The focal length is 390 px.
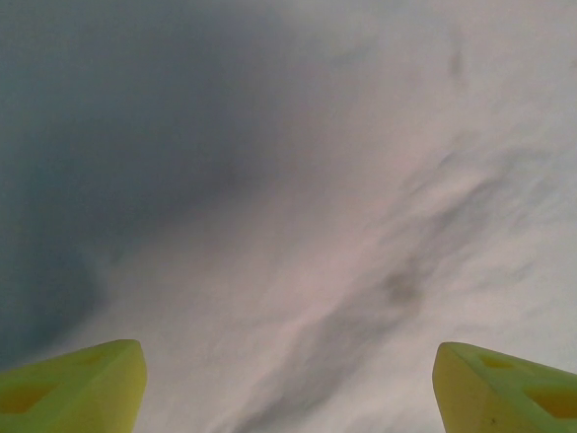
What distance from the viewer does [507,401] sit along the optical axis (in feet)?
0.210

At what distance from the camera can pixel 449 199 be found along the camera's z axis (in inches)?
8.18

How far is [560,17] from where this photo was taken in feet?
0.811

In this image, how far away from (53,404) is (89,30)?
121 millimetres

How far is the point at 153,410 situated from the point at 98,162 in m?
0.094

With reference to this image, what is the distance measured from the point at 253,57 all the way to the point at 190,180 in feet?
0.189

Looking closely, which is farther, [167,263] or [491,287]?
[491,287]

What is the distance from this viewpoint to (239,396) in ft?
0.516

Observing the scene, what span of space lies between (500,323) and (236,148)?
187 mm

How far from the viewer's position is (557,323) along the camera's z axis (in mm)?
253

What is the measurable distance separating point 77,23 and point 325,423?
19.0 centimetres

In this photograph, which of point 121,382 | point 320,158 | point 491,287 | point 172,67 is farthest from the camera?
point 491,287

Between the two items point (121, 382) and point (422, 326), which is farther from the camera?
point (422, 326)

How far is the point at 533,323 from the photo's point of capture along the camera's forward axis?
241 millimetres

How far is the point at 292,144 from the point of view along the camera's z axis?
0.546 feet

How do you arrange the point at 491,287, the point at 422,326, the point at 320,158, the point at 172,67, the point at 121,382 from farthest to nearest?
1. the point at 491,287
2. the point at 422,326
3. the point at 320,158
4. the point at 172,67
5. the point at 121,382

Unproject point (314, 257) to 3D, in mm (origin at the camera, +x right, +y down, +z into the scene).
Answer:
(11, 18, 172)

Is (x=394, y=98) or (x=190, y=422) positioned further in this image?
(x=394, y=98)

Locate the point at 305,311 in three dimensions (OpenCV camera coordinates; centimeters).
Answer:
(0.7, 4.2, 17.0)

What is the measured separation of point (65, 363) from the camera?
0.255 ft

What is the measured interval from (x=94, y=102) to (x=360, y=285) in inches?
5.32

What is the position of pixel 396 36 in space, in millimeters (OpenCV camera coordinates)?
(53, -89, 190)

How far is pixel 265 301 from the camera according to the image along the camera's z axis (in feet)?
0.531
